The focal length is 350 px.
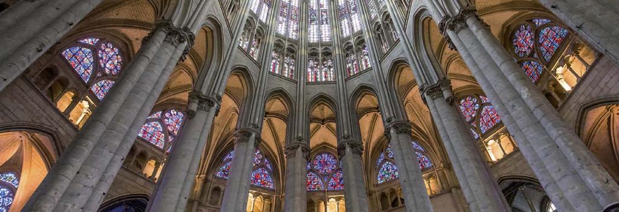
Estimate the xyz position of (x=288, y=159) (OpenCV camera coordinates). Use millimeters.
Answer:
(-840, 2100, 13719)

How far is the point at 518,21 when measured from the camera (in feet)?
47.3

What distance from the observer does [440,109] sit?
37.4 feet

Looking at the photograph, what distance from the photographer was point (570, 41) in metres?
13.1

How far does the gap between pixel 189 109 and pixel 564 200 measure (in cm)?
1022

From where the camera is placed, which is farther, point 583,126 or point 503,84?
point 583,126

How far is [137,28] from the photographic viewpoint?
14.3 meters

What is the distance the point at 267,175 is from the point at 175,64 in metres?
11.5

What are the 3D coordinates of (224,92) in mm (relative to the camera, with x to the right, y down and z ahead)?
(-4026, -647, 16438)

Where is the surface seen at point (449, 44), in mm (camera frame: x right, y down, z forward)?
(4262, -1873, 10547)

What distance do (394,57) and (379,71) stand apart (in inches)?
35.2

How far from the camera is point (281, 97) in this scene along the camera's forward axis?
1650 centimetres

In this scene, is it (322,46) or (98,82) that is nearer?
(98,82)

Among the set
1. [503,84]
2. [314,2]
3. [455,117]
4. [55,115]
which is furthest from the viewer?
[314,2]

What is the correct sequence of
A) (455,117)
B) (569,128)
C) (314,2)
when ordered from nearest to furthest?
1. (569,128)
2. (455,117)
3. (314,2)

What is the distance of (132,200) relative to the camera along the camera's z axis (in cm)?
1524

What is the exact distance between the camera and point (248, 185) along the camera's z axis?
1155cm

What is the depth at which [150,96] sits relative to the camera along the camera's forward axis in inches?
325

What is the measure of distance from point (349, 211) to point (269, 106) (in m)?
7.84

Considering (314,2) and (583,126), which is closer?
(583,126)

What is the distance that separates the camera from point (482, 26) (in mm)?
9156

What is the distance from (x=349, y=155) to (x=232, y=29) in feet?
24.7

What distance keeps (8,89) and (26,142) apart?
293cm
